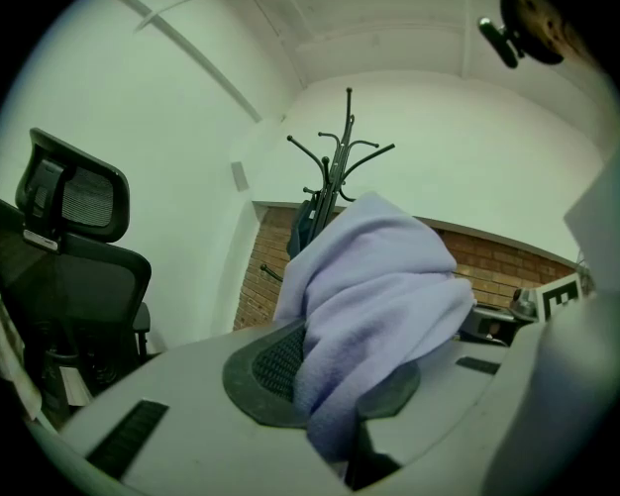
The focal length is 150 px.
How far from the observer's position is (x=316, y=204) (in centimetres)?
47.5

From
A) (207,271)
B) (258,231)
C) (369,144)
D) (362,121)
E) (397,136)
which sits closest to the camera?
(369,144)

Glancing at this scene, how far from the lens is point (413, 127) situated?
0.648m

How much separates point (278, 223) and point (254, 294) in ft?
1.842

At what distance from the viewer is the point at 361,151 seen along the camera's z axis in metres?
0.762

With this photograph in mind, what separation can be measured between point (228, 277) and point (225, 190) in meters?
0.647

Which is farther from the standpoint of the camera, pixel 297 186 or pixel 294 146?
pixel 294 146

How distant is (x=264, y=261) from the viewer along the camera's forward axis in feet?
3.506

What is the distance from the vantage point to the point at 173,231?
0.747 meters

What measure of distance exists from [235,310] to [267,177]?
107.1 centimetres

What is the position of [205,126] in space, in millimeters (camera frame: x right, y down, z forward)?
(-712, -823, 719)

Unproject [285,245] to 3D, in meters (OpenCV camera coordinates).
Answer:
(-0.167, -0.020, 1.021)

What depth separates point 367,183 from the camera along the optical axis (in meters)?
0.704

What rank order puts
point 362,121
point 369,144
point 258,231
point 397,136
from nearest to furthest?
point 369,144 < point 397,136 < point 362,121 < point 258,231

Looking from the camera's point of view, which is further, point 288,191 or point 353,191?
point 288,191

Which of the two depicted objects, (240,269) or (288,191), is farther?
(240,269)

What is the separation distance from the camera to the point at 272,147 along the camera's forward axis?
3.804 feet

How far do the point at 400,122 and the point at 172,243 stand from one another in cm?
163.5

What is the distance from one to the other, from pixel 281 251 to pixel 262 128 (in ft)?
3.586

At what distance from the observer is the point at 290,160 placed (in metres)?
0.988

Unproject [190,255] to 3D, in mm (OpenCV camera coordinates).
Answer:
(-807, 56, 859)

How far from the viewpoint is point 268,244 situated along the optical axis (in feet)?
3.580

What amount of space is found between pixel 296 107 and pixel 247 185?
40.56 inches
